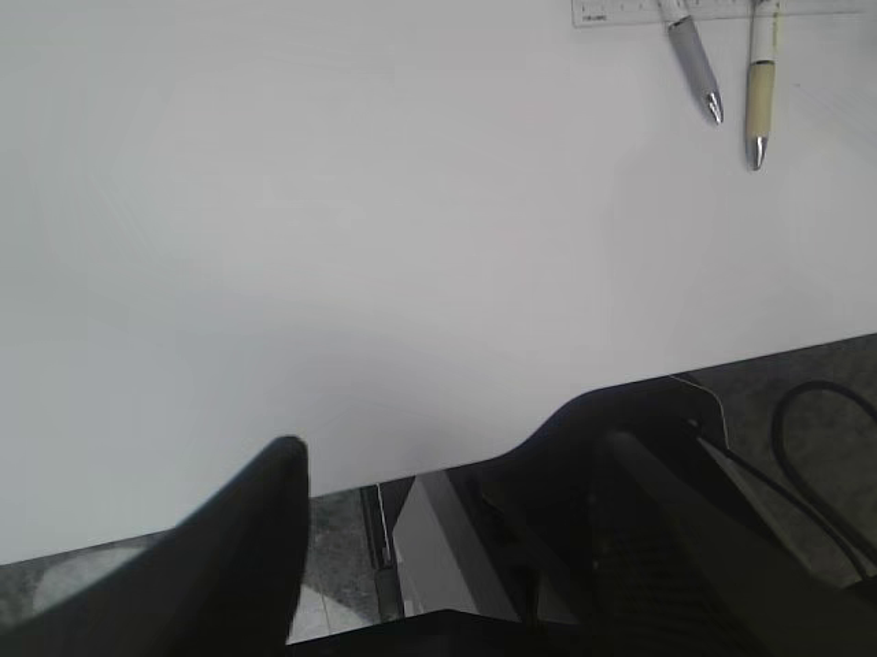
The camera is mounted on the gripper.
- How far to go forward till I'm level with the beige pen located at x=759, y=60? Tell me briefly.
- The beige pen located at x=759, y=60: 273 millimetres.
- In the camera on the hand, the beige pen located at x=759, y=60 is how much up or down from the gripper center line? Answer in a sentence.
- Shift 65 millimetres up to line up.
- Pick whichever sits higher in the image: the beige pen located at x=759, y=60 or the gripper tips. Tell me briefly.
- In the image, the beige pen located at x=759, y=60 appears higher than the gripper tips.
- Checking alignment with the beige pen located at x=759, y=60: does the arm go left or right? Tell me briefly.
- Right, I think.
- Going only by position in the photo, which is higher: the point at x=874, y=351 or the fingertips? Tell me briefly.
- The point at x=874, y=351 is higher in the photo.
